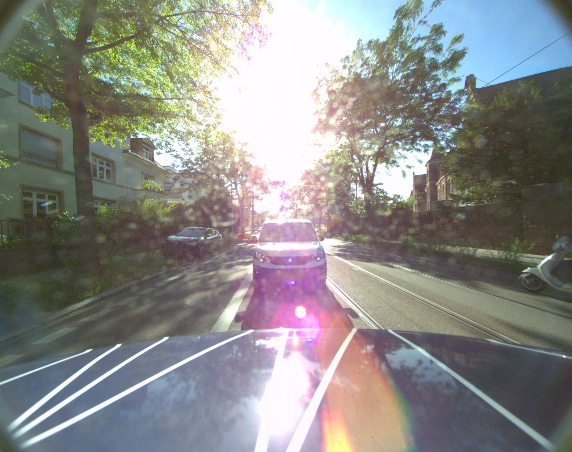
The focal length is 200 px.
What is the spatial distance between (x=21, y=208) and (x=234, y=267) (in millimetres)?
12027

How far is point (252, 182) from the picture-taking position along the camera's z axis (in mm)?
36765

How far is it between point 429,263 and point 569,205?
189 inches

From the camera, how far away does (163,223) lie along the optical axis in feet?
49.4

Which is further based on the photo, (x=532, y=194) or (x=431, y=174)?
(x=431, y=174)

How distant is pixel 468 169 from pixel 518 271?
12.2m

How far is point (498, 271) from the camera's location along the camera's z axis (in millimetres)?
6352

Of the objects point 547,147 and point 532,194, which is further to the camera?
point 547,147

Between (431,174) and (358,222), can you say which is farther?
(431,174)

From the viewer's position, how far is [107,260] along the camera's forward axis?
6625mm

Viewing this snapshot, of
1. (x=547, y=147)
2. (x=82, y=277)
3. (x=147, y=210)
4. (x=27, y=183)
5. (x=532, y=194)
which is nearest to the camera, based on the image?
(x=82, y=277)

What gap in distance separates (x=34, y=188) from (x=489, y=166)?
26564 mm

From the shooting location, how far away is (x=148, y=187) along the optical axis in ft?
68.4

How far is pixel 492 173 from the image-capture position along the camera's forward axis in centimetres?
1224

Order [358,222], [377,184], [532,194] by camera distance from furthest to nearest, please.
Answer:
[377,184]
[358,222]
[532,194]

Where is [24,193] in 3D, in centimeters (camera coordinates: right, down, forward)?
(-1401, -183, 1072)

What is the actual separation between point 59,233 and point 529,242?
18.7 m

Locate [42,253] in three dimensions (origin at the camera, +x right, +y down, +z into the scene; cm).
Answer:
(-855, 90, 704)

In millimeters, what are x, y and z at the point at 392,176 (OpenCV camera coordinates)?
(9720, -4757, 18489)

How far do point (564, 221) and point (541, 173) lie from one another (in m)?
8.88

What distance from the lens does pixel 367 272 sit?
705 centimetres

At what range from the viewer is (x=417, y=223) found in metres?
15.0

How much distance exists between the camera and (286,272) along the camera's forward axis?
4.21 metres
